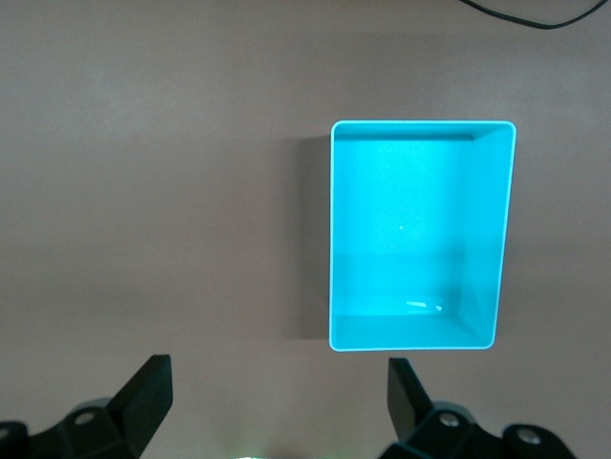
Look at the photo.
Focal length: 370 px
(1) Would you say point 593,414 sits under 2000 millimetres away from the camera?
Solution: Yes.
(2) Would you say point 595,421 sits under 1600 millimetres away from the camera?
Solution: Yes.
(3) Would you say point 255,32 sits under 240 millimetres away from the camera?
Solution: No.
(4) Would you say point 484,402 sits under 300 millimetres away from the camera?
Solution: No.
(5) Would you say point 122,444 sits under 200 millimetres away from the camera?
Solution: Yes.
